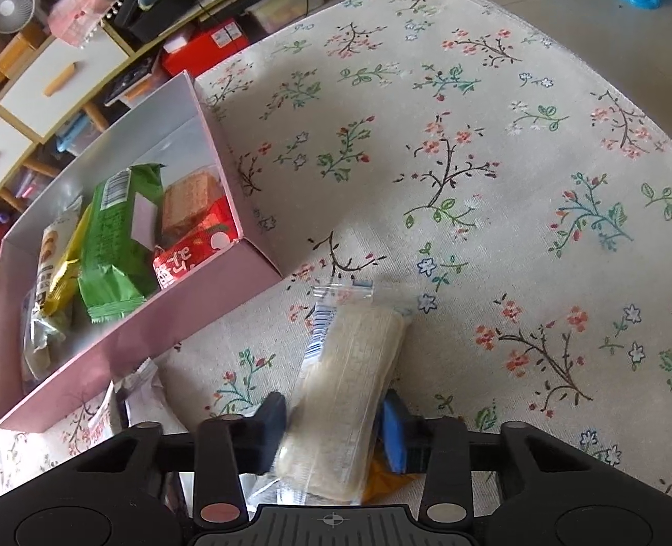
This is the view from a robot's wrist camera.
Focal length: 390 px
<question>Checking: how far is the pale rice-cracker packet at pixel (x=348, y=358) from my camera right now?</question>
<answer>About 13.3 centimeters.</answer>
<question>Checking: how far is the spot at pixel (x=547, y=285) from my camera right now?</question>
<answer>About 15.9 centimeters.</answer>
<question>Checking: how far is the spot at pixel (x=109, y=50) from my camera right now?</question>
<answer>About 75.4 centimeters.</answer>
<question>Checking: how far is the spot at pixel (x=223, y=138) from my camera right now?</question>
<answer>About 25.9 centimeters.</answer>
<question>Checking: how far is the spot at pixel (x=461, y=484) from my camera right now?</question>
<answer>About 6.1 centimeters.</answer>
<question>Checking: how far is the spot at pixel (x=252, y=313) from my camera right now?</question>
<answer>About 20.4 centimeters.</answer>
